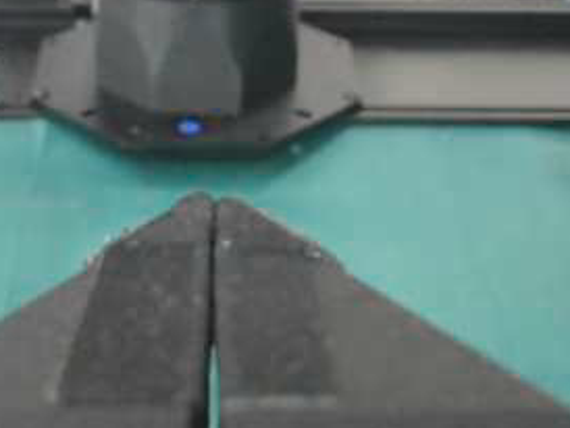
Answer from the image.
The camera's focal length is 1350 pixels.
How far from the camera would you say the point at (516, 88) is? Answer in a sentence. Measured from the camera, the point at (516, 88) is 88.5 cm away.
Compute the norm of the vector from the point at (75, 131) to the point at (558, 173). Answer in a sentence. As the crow flies, the point at (75, 131) to the point at (558, 173) is 28.3 cm.
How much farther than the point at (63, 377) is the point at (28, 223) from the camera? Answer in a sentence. How much farther the point at (28, 223) is than the point at (63, 377) from the camera: 61.4 cm.
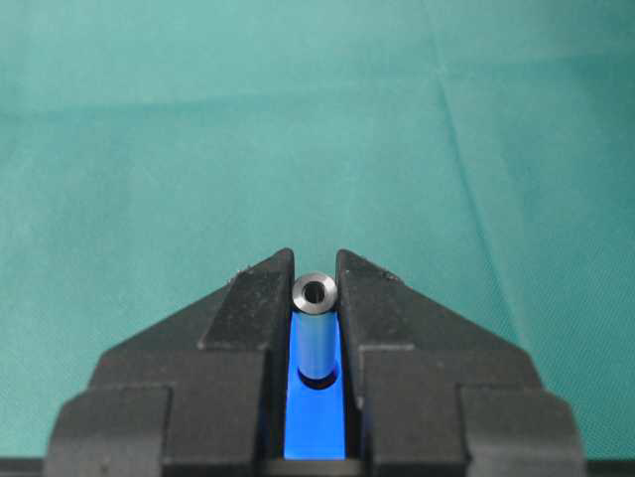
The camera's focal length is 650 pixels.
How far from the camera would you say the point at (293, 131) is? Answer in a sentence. Measured from the camera, the point at (293, 131) is 31.5 cm away.
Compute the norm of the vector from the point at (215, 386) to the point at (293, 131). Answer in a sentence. As the crow flies, the point at (215, 386) to the point at (293, 131) is 24.3 cm.
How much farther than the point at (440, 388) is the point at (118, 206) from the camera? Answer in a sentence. How much farther the point at (118, 206) is than the point at (440, 388) from the camera: 20.9 cm.
